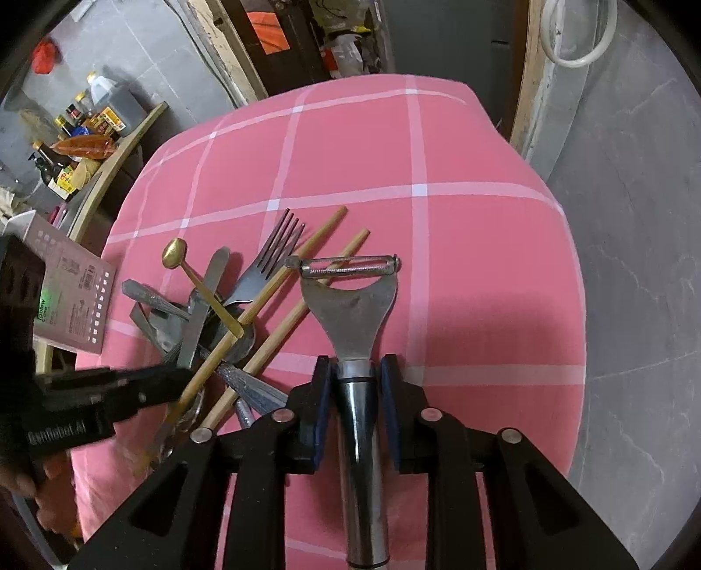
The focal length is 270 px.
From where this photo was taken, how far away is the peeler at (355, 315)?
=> ~5.1 inches
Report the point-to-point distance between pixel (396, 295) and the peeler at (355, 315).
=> ~0.9 inches
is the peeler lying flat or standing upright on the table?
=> The peeler is lying flat on the pink tablecloth.
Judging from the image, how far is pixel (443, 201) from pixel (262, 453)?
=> ~5.9 inches
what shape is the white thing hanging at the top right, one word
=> Ring
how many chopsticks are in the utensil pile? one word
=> Two
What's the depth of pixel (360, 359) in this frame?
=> ~4.6 inches
